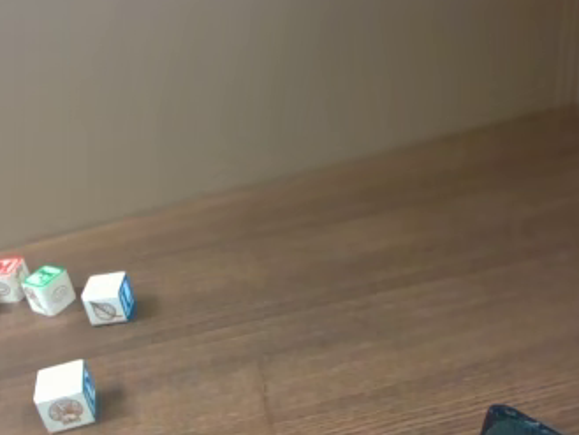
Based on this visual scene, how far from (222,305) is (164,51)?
0.879ft

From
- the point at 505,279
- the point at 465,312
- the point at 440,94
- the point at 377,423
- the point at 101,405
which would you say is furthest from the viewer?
the point at 440,94

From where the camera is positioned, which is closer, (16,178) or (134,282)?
(134,282)

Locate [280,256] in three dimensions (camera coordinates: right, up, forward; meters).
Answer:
(-0.009, -0.033, 0.497)

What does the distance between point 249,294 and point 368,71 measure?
0.302 metres

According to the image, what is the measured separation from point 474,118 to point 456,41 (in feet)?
0.308

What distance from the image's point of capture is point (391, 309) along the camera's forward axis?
414 millimetres

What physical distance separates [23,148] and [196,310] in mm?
270

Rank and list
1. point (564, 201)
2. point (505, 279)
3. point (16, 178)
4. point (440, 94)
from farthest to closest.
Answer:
point (440, 94) > point (16, 178) > point (564, 201) > point (505, 279)

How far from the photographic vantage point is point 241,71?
58.7 cm

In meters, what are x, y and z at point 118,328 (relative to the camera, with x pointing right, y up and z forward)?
(-0.134, -0.087, 0.432)

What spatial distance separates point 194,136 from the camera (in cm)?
60.1

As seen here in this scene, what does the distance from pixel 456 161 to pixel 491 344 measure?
0.287 metres

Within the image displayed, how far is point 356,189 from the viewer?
59.6 centimetres

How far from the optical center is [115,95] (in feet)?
1.832

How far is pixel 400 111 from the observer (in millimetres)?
658

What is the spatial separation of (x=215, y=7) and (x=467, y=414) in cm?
42.1

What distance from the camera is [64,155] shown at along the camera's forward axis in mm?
567

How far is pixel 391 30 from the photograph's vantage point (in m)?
0.617

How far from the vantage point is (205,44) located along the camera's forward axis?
56.5cm

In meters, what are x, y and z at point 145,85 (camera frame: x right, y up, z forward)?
(-0.146, 0.133, 0.563)

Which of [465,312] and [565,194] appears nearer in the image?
[465,312]

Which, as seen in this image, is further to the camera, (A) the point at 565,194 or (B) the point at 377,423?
(A) the point at 565,194
